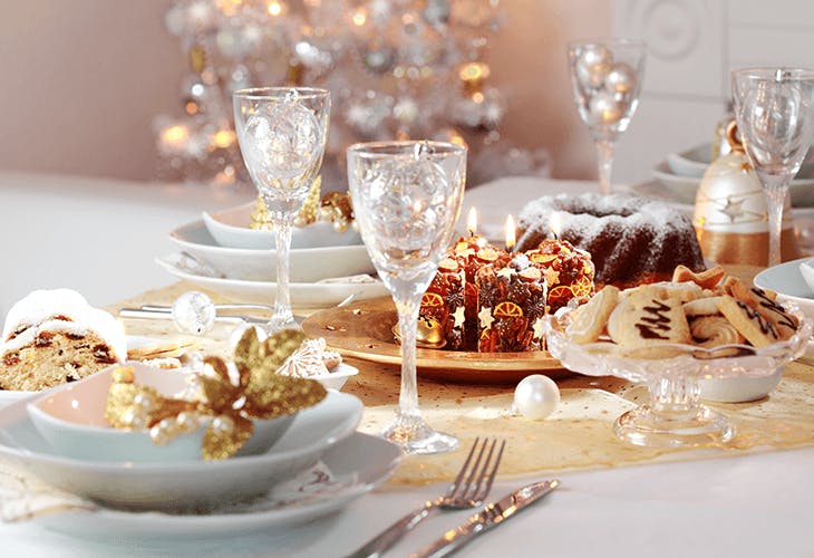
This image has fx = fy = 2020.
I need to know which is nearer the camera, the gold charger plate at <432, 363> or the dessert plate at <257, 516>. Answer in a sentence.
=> Between the dessert plate at <257, 516> and the gold charger plate at <432, 363>, the nearer to the camera turns out to be the dessert plate.
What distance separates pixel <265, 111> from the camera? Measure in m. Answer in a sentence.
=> The range from the camera to pixel <265, 111> is 1.62 metres.
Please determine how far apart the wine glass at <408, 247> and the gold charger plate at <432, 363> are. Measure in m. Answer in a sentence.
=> Between the wine glass at <408, 247> and the gold charger plate at <432, 363>, the distance is 0.21 metres.
